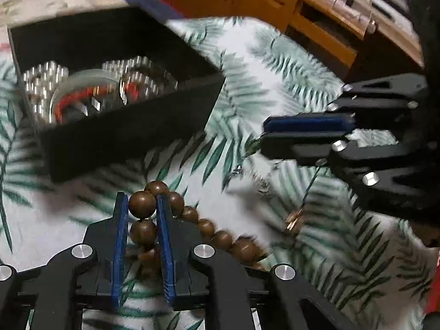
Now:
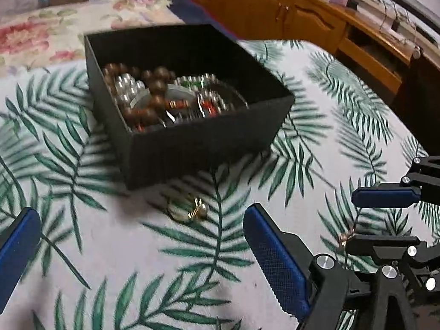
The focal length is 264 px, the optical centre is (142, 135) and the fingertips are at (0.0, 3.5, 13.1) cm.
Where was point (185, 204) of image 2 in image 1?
[112, 194]
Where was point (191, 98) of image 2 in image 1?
[115, 84]
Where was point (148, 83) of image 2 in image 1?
[73, 71]
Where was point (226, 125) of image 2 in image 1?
[149, 109]
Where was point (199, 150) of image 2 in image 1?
[125, 137]
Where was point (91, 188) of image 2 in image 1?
[18, 185]
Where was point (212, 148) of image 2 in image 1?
[138, 134]
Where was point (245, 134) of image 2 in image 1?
[173, 117]
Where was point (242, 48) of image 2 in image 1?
[166, 27]
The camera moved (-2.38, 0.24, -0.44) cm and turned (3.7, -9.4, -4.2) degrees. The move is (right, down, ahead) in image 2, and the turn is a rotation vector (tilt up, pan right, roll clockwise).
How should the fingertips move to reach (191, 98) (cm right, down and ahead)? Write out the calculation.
In image 1: (115, 84)
Lens distortion: small
Without the rotation = (115, 84) rotated by (-3.7, 9.4, 4.2) degrees = (162, 101)
Disparity in x = 162 - 191 = -29 px
Pixels from centre = 162 - 142 = 20 px
Depth = (focal length * move right - pixels from centre * move ahead) / disparity = (264 * (-2.38) - 20 * (-0.44)) / (-29) = (-628.32 - (-8.8)) / (-29) = -619.52 / (-29) = 21.4 cm
Right of the camera = (x - centre x) * depth / focal length = (191 - 142) * 21.4 / 264 = 4.0 cm
Down from the camera = (y - centre y) * depth / focal length = (98 - 135) * 21.4 / 264 = -3.0 cm
Offset = (right, down, depth) - fingertips = (4.0, -3.0, 21.4) - (0.0, 3.5, 13.1) = (4.0, -6.5, 8.3) cm
If I closed now, would that point be between the fingertips? no
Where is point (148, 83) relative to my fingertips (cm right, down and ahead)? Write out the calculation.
In image 1: (73, 71)
Lens distortion: too large to triangulate
Depth ≈ 21.5 cm
Right of the camera = (x - centre x) * depth / focal length = (148 - 142) * 21.5 / 264 = 0.5 cm
Down from the camera = (y - centre y) * depth / focal length = (83 - 135) * 21.5 / 264 = -4.2 cm
Offset = (right, down, depth) - fingertips = (0.5, -4.2, 21.5) - (0.0, 3.5, 13.1) = (0.5, -7.7, 8.4) cm
If I closed now, would that point be between the fingertips? no
